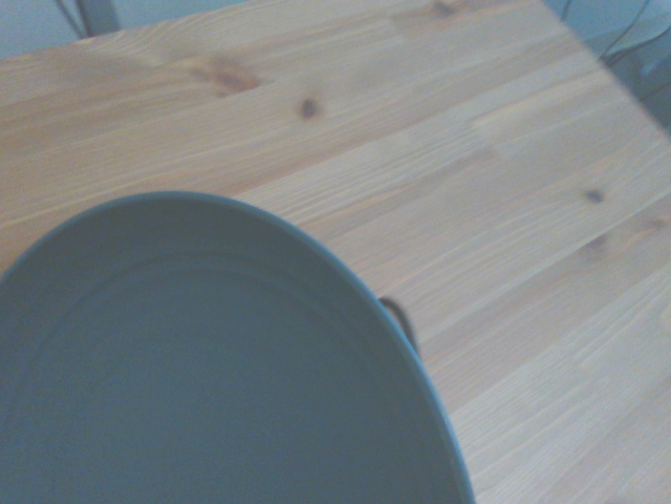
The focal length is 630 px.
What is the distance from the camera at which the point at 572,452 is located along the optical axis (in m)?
0.408

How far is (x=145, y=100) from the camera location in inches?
18.16

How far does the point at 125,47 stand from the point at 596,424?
43.1 centimetres

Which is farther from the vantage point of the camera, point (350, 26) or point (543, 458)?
point (350, 26)

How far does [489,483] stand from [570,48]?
47.8 cm

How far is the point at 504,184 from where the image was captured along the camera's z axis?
0.526 m

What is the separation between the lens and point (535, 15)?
67.8cm

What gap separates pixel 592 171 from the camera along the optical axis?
56.8cm

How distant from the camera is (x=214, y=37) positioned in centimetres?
51.6

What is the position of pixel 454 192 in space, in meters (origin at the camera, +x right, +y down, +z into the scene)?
(0.097, -0.053, 0.503)

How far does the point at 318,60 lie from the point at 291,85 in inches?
1.69

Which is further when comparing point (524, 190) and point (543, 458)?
point (524, 190)

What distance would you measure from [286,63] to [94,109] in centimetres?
16.1

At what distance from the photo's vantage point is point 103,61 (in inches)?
18.50

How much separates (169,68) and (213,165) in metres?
0.095

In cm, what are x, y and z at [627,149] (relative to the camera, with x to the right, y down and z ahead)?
(27.6, -10.3, 60.0)

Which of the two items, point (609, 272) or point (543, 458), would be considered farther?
point (609, 272)

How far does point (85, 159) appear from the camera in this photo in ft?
1.379

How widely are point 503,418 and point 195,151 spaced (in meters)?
0.275

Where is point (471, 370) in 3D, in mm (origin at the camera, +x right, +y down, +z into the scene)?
(91, 73, 419)

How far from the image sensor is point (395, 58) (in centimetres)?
56.9
